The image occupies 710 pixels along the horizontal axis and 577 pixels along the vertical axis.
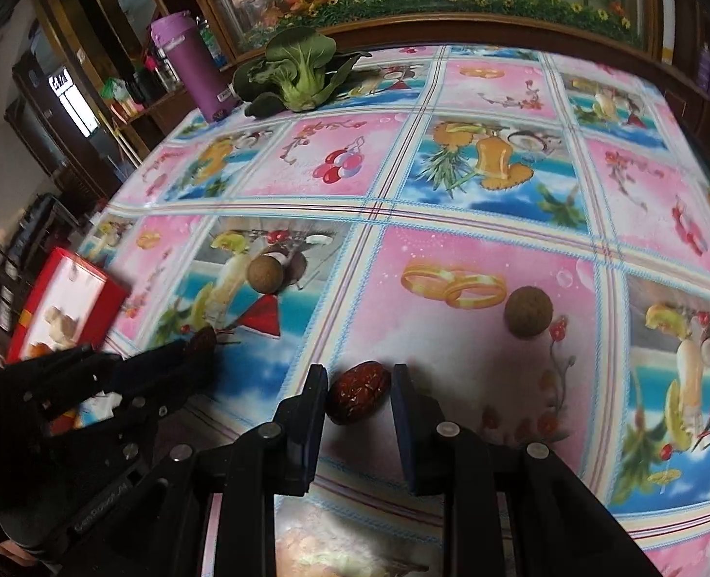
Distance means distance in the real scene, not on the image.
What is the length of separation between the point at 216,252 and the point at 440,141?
185 mm

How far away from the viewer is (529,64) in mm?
239

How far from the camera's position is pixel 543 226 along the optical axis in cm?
14.2

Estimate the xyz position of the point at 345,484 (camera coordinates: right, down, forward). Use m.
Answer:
(-0.004, 0.080, 0.104)

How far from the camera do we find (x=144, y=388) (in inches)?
4.15

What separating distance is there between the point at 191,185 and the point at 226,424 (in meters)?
0.254

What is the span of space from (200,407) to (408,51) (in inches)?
18.23

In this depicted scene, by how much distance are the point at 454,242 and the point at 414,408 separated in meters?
0.094

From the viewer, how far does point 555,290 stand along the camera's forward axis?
0.122 m

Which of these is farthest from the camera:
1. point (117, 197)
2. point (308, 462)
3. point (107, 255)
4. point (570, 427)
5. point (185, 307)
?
point (117, 197)

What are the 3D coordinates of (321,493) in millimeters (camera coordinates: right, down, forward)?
(-14, 85, 103)

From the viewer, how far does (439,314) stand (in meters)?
0.133

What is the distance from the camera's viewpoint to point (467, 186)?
170mm

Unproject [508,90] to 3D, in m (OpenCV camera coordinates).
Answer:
(0.157, -0.206, 0.230)

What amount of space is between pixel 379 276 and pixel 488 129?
6.42 inches

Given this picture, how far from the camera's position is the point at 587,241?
12.9cm

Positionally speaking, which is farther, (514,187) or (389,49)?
(389,49)

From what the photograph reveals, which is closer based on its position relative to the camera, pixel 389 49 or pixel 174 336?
pixel 174 336

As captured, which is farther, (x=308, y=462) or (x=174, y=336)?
(x=174, y=336)

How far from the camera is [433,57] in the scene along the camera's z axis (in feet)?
0.958

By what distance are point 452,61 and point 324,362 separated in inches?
14.54

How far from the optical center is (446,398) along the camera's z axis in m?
0.113

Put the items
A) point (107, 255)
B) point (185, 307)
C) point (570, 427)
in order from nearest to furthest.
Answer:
point (570, 427) < point (185, 307) < point (107, 255)
